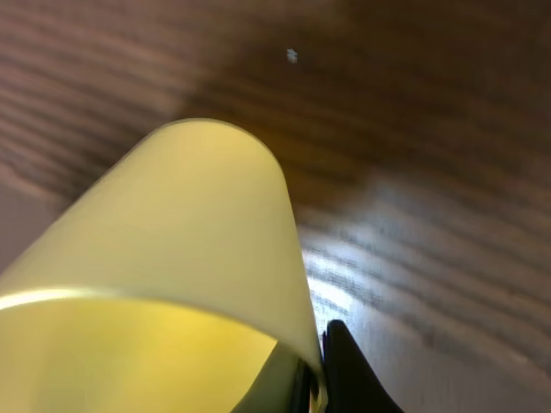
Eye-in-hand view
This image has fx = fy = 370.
(1) Calculate the distance from the spot at pixel (429, 133) to the spot at pixel (472, 61).
[1] 4.9 cm
[2] 2.8 cm
Solution: 2
(2) distance camera the spot at pixel (417, 47)
[1] 20.6 cm
[2] 12.6 cm
Solution: 2
(3) Is the spot at pixel (429, 133) less than 20 cm from the camera?
[1] No
[2] Yes
Solution: 2
(4) What distance is the spot at pixel (533, 232) from the camera at?
[1] 13.1 cm
[2] 8.4 cm
Solution: 1
(5) please estimate depth for the spot at pixel (472, 61)
[1] 26.2 cm
[2] 12.2 cm
Solution: 2
(6) How far does the camera sit from the spot at pixel (316, 118)?
[1] 14.2 cm
[2] 9.5 cm
Solution: 1
